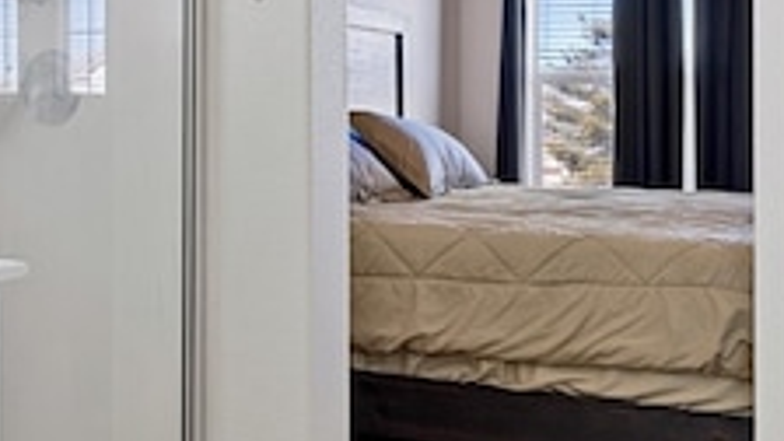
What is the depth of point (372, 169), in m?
4.180
